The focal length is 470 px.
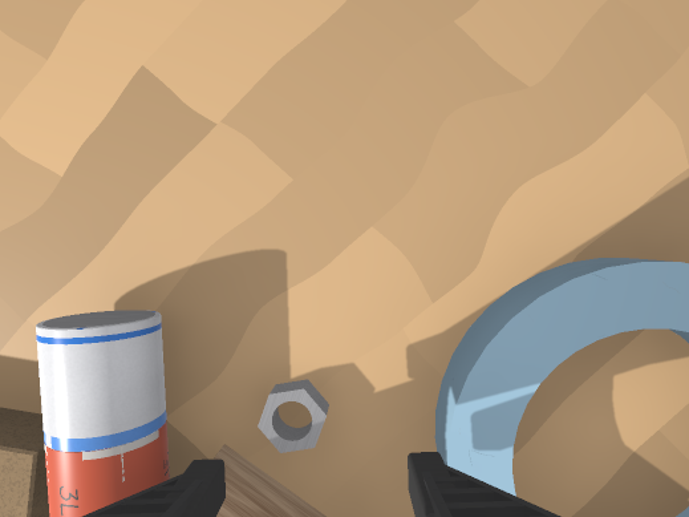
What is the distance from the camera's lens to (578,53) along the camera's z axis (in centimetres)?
14.6

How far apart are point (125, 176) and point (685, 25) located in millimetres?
183

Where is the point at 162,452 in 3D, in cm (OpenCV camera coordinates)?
(-5.5, 5.9, 14.1)

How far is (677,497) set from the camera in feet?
0.494

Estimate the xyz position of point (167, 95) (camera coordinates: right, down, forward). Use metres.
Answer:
(-0.057, -0.053, 0.154)

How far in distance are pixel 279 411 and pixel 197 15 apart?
0.431 feet

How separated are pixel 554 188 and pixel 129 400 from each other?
143 millimetres

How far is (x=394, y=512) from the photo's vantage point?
0.511ft

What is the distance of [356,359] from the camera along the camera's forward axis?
15.4 centimetres

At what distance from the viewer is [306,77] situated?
151 mm

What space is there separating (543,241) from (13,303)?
17.7cm

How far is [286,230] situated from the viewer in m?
0.153

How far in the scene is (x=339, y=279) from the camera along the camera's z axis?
15.3cm

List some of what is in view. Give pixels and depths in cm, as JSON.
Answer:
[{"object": "nut", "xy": [286, 432], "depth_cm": 15.1}, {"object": "battery", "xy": [101, 408], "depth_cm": 12.7}]

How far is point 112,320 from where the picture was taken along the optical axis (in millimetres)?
135
